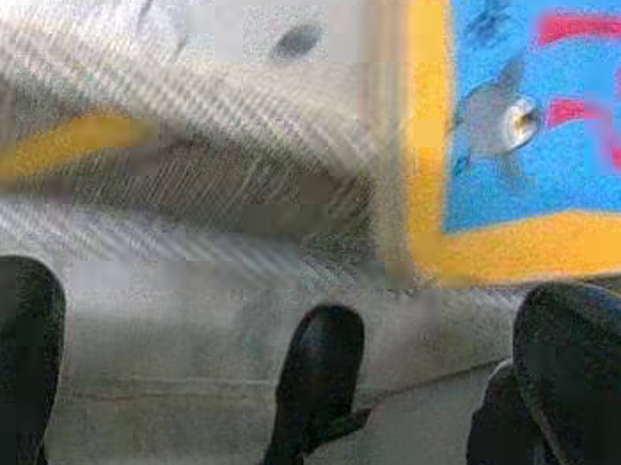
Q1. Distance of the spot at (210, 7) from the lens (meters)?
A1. 0.126 m

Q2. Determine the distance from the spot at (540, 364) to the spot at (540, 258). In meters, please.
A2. 0.066 m

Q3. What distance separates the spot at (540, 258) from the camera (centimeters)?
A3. 15.9 cm

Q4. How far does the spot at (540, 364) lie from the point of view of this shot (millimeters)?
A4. 97 mm

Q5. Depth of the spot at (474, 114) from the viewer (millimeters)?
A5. 148 mm

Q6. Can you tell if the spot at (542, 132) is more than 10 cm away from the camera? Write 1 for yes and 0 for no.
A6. 1

